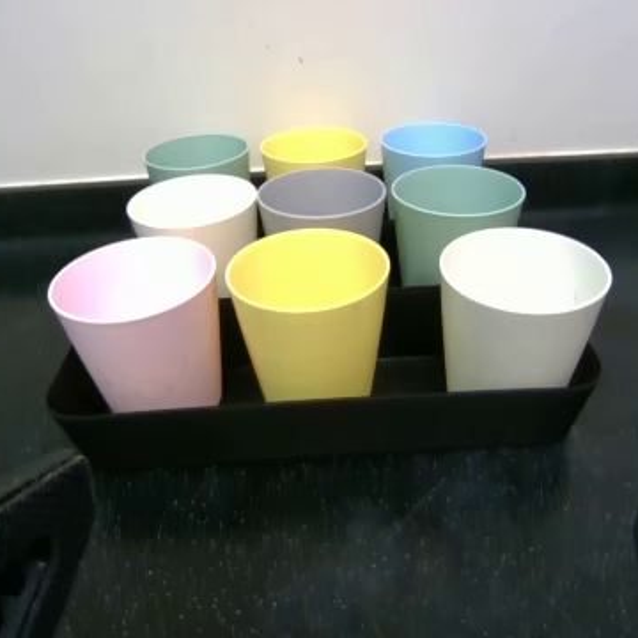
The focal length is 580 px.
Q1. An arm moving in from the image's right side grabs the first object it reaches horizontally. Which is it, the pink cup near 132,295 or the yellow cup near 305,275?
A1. the yellow cup

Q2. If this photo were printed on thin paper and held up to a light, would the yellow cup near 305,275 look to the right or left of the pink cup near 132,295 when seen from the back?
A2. left

